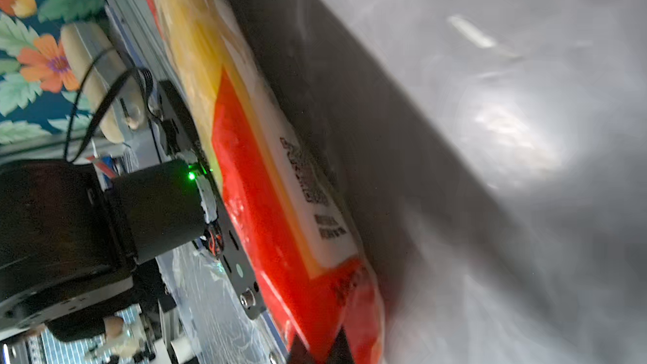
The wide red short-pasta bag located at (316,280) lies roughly 2 centimetres from the fingertips.
